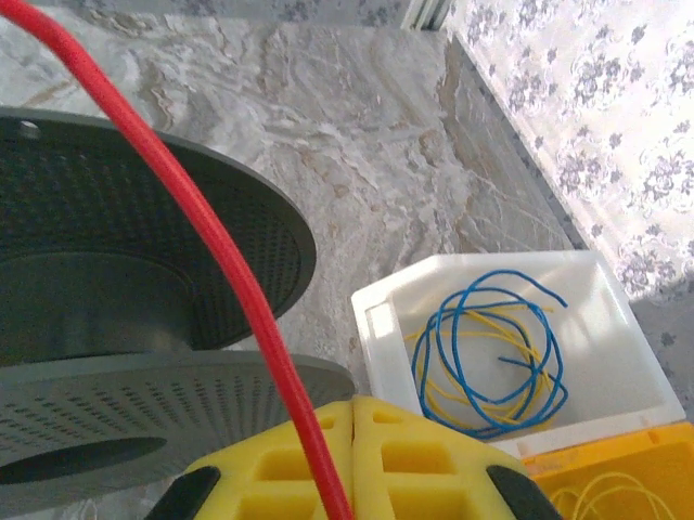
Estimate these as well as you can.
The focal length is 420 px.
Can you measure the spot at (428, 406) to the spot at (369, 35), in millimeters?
428

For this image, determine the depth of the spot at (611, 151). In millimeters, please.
393

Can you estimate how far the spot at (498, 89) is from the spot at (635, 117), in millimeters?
175

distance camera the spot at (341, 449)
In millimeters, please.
69

